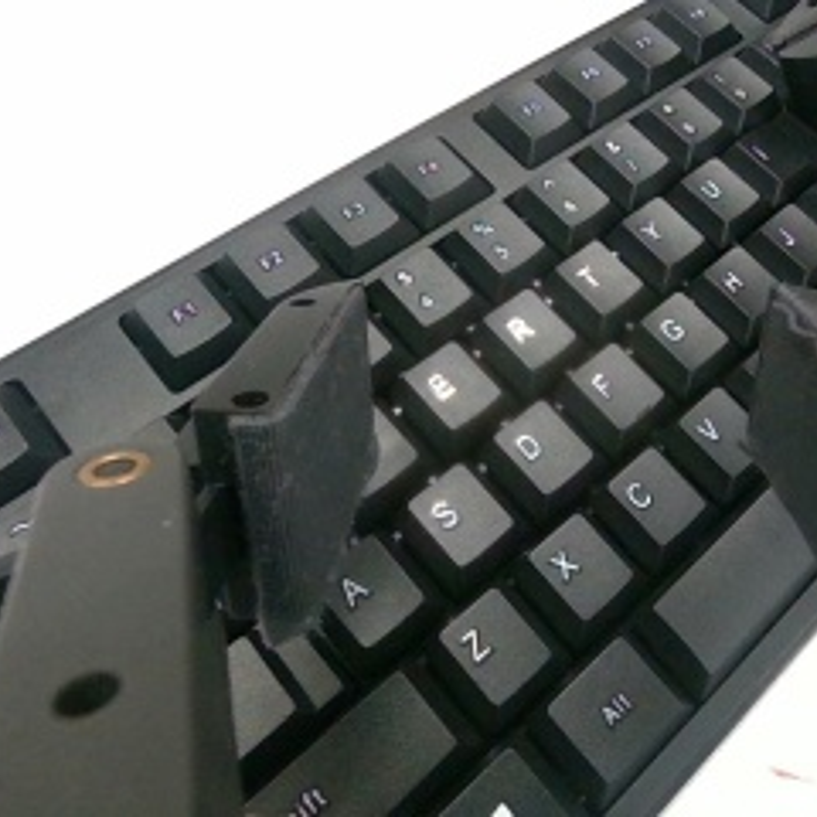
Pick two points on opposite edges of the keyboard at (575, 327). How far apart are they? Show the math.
True size ~ 12.9 cm
Edges: (454, 111), (771, 675)
Apparent size = sqrt((771 - 454)**2 + (675 - 111)**2) = 647 px
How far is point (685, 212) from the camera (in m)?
0.160
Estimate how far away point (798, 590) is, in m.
0.127
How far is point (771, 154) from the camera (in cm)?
16.5
